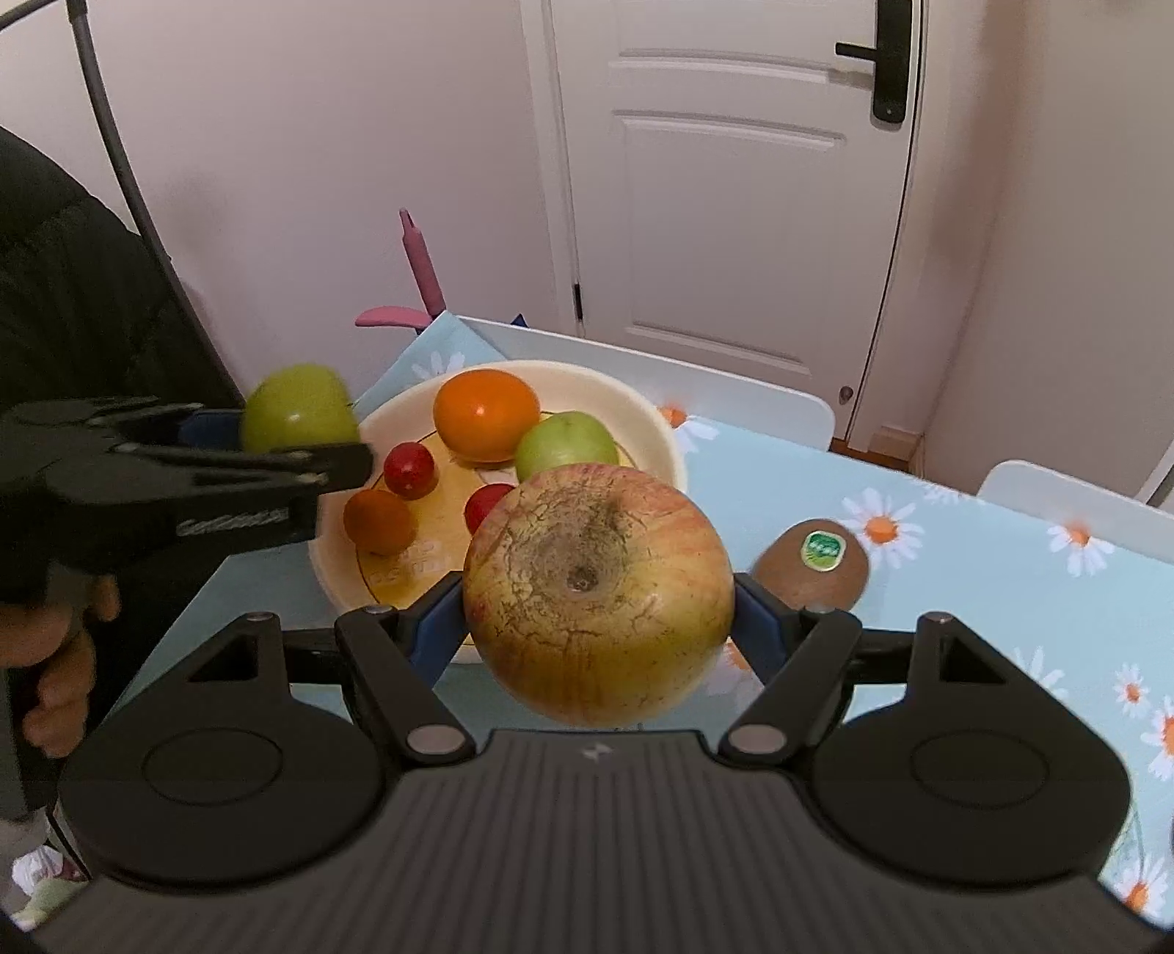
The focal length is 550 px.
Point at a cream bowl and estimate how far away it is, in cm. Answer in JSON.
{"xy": [665, 441], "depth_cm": 28.5}
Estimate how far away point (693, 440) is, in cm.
32.8
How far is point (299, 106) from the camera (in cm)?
58.4
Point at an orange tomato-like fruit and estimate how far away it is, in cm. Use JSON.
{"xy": [486, 415], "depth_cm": 28.9}
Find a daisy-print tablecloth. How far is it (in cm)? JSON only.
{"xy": [991, 588], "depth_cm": 23.3}
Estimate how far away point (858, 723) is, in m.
0.055
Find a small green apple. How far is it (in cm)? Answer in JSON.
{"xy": [566, 445], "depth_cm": 26.1}
